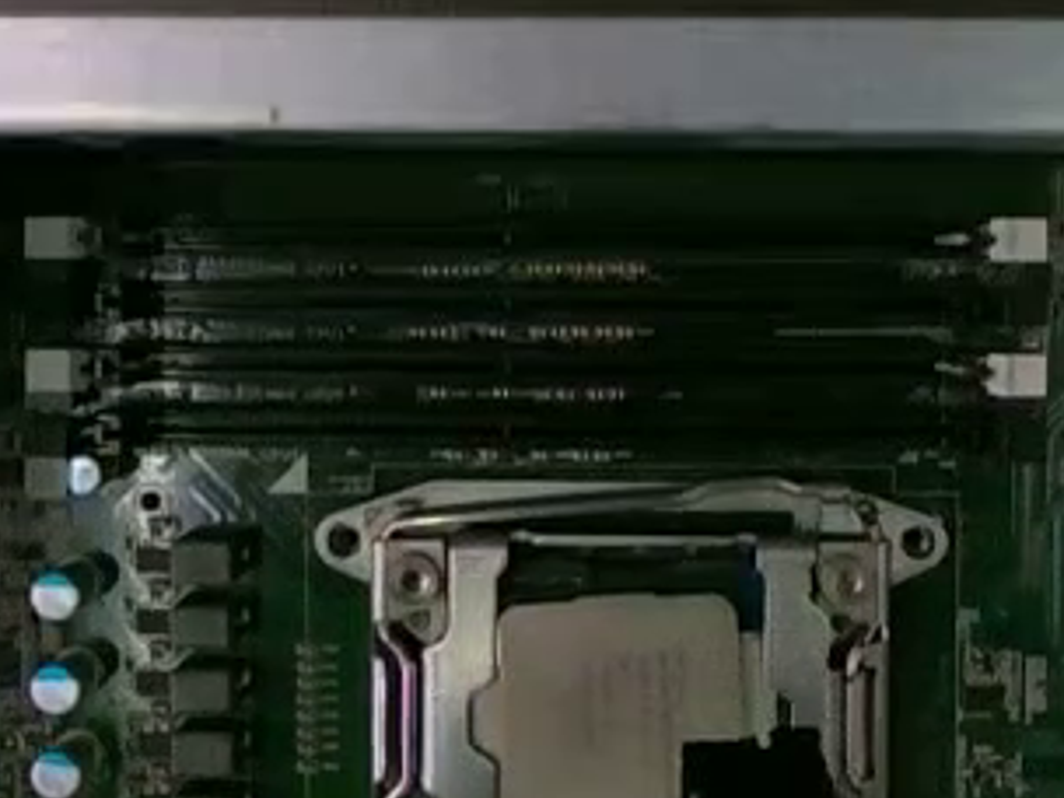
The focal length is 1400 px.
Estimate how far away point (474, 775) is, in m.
0.220
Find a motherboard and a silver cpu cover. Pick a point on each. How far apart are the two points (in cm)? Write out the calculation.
Motherboard: at (187, 558), depth ≈ 22.0 cm
Silver cpu cover: at (568, 628), depth ≈ 21.9 cm
Difference in the image plane ≈ 6.2 cm
Depth difference = 22.0 − 21.9 = 0.1 cm
Total distance = √(difference in the image plane² + depth difference²) = √(6.2² + 0.1²) = 6.2 cm
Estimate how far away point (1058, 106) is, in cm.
7.9
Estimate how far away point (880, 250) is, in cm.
22.5
